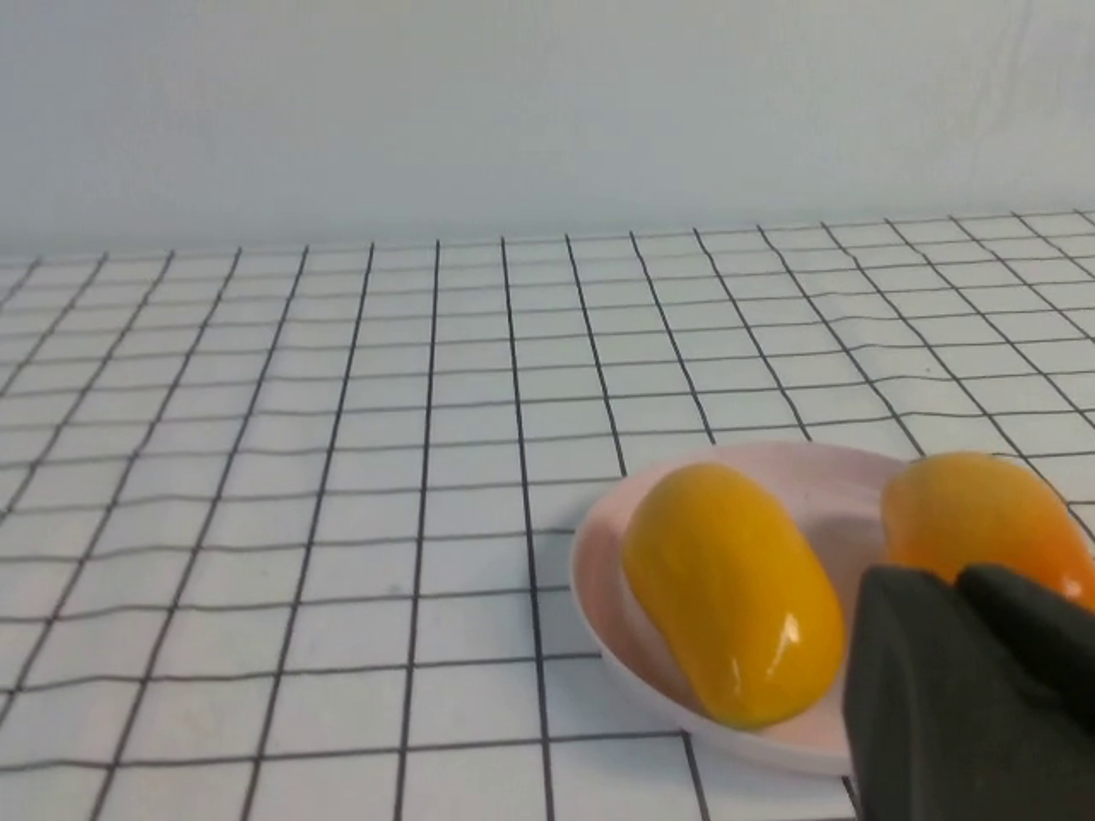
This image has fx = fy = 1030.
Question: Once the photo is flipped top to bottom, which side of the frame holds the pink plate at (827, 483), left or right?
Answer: right

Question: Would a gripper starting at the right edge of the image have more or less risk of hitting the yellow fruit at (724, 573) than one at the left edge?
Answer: more

